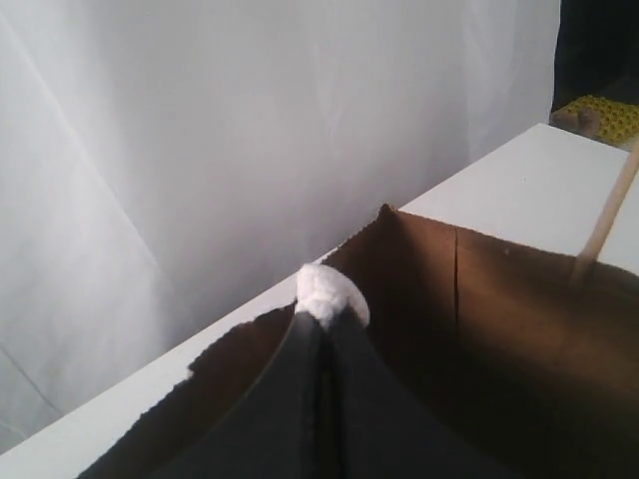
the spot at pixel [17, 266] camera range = 465mm
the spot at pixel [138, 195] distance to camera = 479mm
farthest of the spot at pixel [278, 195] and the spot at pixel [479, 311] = the spot at pixel [278, 195]
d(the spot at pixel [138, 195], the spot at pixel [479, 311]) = 375mm
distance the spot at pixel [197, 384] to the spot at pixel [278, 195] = 434mm
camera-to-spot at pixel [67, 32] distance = 388mm
